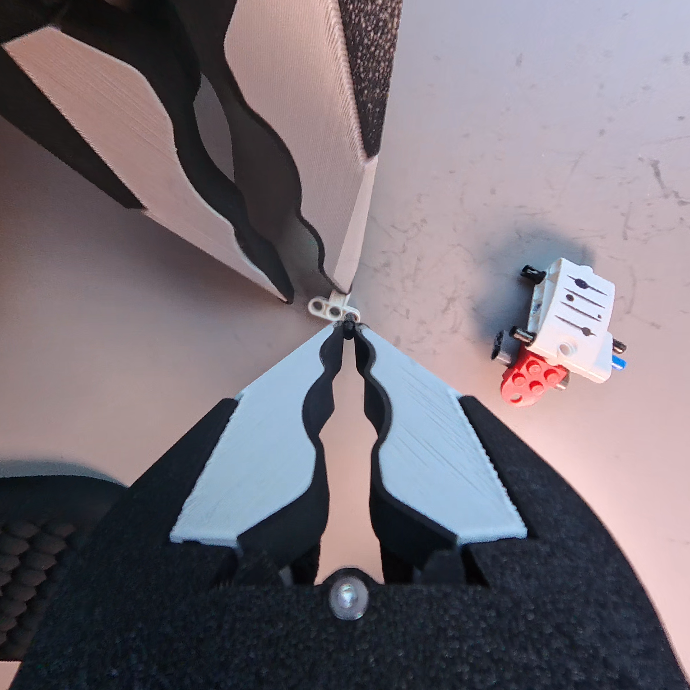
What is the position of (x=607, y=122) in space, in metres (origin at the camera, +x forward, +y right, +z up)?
(0.139, 0.098, 0.082)

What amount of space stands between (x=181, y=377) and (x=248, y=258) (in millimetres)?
86

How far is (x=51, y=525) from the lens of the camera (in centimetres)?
18.8

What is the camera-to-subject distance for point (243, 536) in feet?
0.203

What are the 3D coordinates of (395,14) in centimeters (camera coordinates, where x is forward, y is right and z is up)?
(7.3, 1.0, 6.3)

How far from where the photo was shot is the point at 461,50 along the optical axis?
5.41 inches

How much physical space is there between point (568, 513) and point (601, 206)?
0.436 feet

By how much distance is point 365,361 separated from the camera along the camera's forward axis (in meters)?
0.127

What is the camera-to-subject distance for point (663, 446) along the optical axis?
0.170 meters

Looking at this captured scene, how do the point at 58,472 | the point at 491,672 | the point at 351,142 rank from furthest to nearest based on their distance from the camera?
1. the point at 58,472
2. the point at 351,142
3. the point at 491,672

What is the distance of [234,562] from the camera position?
0.194ft

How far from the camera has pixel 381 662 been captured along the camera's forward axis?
4.3 cm

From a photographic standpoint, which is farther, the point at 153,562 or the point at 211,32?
the point at 211,32

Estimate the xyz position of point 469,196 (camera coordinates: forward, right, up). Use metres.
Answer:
(0.150, 0.050, 0.059)

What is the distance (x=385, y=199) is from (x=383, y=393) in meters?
0.092

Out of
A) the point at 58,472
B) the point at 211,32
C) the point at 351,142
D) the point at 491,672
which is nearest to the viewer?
the point at 491,672

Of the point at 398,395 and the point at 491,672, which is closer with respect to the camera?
the point at 491,672

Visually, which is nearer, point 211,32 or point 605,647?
point 605,647

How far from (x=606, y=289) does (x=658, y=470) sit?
0.105 m

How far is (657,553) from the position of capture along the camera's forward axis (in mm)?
186

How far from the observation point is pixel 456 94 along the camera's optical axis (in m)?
0.141

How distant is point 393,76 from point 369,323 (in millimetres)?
94
